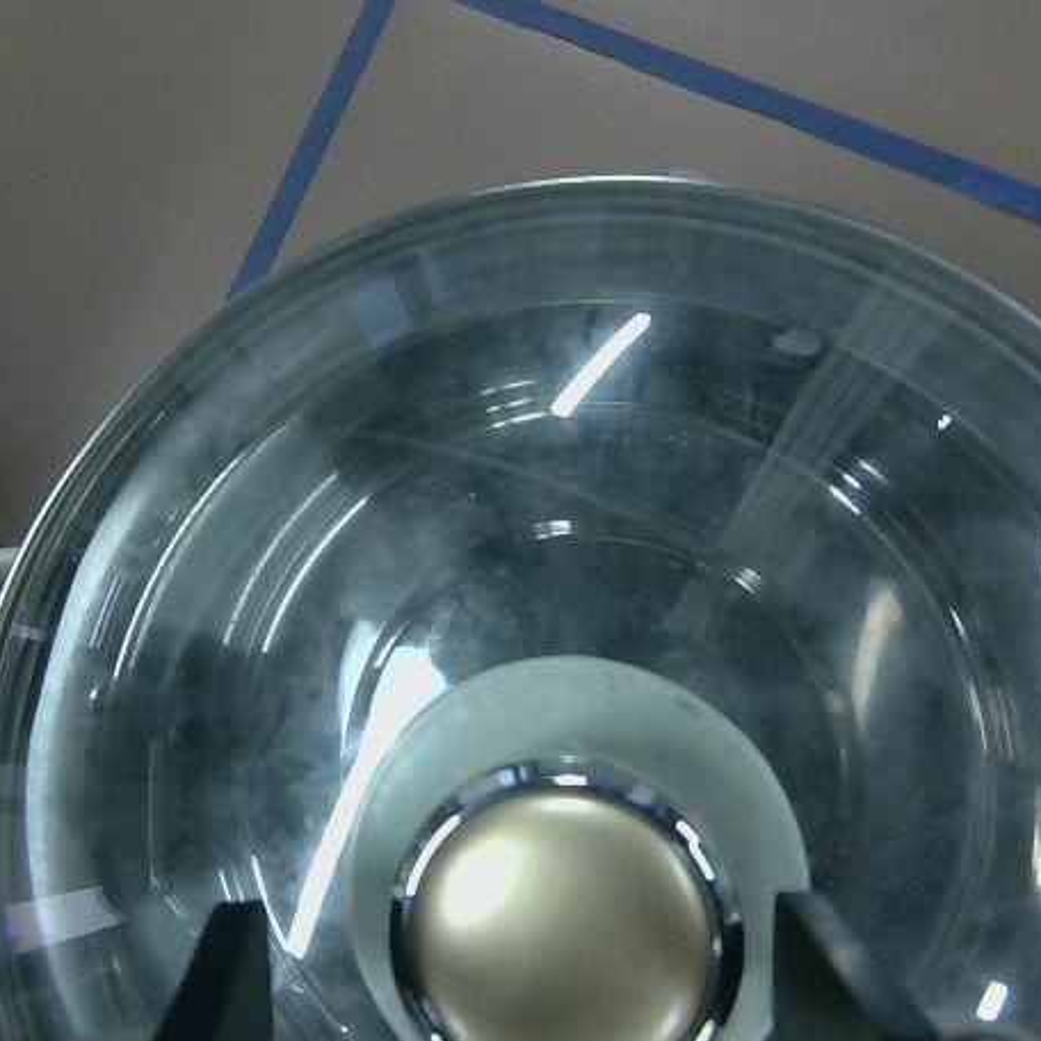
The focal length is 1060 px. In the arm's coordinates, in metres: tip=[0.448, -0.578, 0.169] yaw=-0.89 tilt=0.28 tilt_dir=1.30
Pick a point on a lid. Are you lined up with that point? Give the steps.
Lid: at (692, 450)
Spot straight below the gripper: (516, 937)
Gap right in the image ≈ 0.036 m
Gap up in the image ≈ 0.093 m
Image right, in the arm's axes = (cos(yaw), sin(yaw)) = (cos(-0.89), sin(-0.89)) = (0.629, -0.777)
Image up, in the arm's axes = (-sin(yaw), cos(yaw)) = (0.777, 0.629)
Move = gap right × image right + gap up × image up = 0.036 × (0.629, -0.777) + 0.093 × (0.777, 0.629) = (0.095, 0.031) m
Goal = tip + move = (0.448, -0.578) + (0.095, 0.031) = (0.543, -0.547) m
Length of the move = √(0.095² + 0.031²) = 0.100 m
Lined up (within 0.02 m)? 0.100 ≥ 0.02, so no
